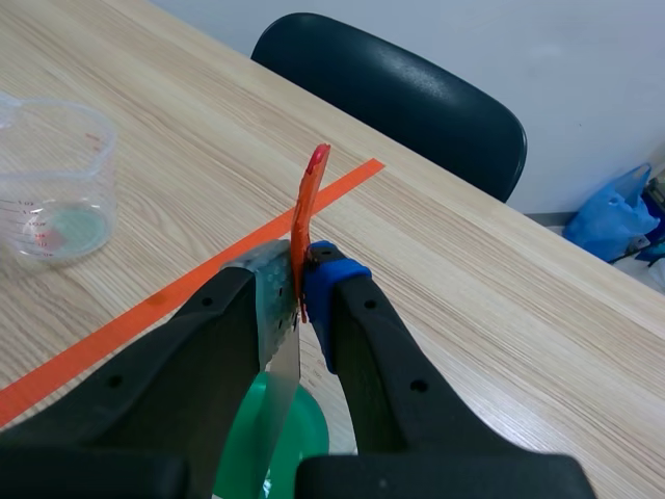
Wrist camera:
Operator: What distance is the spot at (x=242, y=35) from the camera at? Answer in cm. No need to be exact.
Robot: 85
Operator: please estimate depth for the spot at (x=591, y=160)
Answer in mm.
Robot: 1489
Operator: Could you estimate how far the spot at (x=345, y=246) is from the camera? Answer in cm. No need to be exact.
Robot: 37
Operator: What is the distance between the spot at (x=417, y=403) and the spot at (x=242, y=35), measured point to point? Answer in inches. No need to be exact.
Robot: 37
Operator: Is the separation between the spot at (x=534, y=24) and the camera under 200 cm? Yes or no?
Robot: yes
